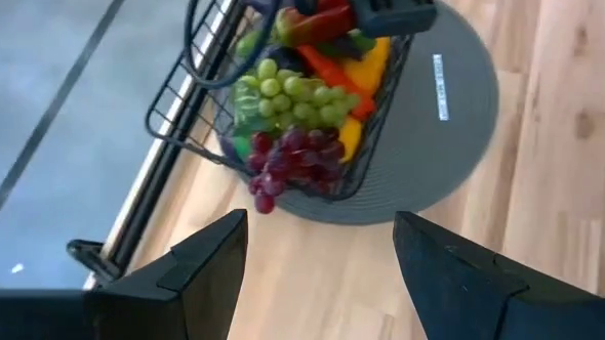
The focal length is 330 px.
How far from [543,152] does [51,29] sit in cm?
233.0

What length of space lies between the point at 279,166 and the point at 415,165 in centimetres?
20.5

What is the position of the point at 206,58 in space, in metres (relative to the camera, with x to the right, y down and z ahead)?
(-0.140, -0.163, 0.481)

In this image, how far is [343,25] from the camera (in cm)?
34.2

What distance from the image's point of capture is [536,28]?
439 mm

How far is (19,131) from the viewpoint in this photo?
5.266 feet

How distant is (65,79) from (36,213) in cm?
70.2

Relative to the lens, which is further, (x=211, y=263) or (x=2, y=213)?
(x=2, y=213)

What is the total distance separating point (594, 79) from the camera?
1.330 ft

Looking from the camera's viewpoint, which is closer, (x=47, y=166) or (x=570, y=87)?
(x=570, y=87)

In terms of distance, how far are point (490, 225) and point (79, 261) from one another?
0.469 meters

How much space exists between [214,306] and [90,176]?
167.7 cm

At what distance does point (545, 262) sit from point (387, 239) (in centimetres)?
16.2

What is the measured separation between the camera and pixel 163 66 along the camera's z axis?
161.2cm

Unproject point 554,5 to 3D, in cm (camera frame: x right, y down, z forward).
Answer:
(33.9, -22.2, 44.7)

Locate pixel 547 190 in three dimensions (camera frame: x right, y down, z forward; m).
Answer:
(0.272, 0.023, 0.371)

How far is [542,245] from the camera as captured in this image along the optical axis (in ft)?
1.157

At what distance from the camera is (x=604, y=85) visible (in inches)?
15.80

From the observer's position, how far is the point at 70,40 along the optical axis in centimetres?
175.9

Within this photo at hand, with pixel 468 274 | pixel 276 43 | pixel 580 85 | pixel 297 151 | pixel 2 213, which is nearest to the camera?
pixel 468 274

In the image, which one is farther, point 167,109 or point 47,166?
point 47,166

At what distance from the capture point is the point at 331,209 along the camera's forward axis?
39.6 centimetres

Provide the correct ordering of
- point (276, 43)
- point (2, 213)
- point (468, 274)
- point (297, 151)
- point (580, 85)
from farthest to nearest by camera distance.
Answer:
point (2, 213) → point (580, 85) → point (276, 43) → point (297, 151) → point (468, 274)
